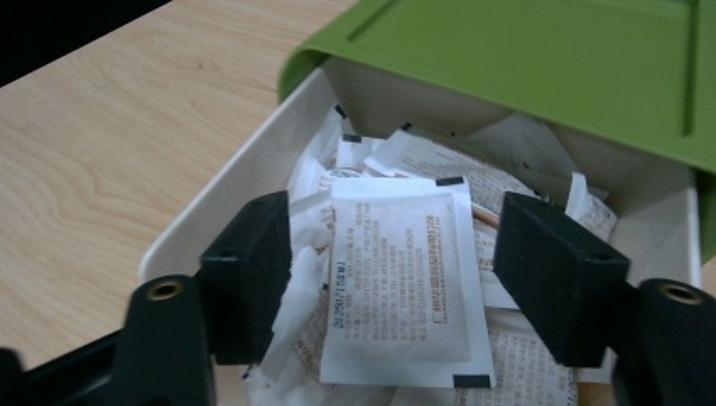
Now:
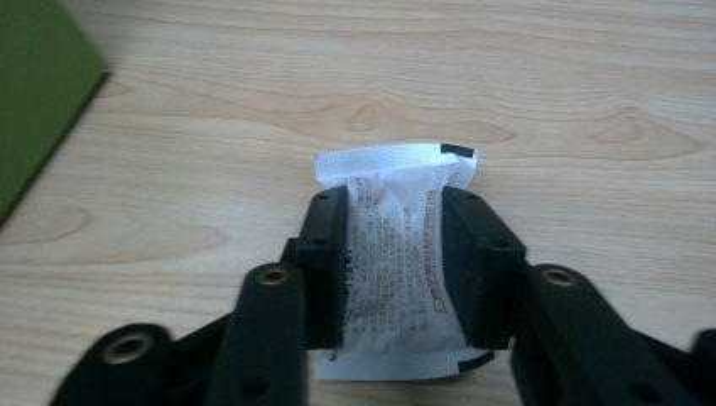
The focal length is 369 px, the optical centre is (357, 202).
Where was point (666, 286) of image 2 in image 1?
out of view
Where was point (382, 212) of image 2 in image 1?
moved
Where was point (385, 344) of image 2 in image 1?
moved
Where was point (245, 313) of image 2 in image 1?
on the gripper
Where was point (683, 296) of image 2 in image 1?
out of view
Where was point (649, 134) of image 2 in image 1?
out of view
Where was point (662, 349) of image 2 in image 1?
on the gripper
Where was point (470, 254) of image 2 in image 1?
on the gripper
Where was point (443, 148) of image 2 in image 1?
moved
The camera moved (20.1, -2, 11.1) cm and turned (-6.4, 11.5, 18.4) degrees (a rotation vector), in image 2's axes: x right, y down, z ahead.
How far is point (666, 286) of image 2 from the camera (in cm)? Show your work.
Same point in image 1: out of view, so can't triangulate
Estimated depth ≈ 10.9 cm
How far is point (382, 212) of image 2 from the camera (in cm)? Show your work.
Same point in image 1: it moved, so can't triangulate
Estimated depth ≈ 9.6 cm
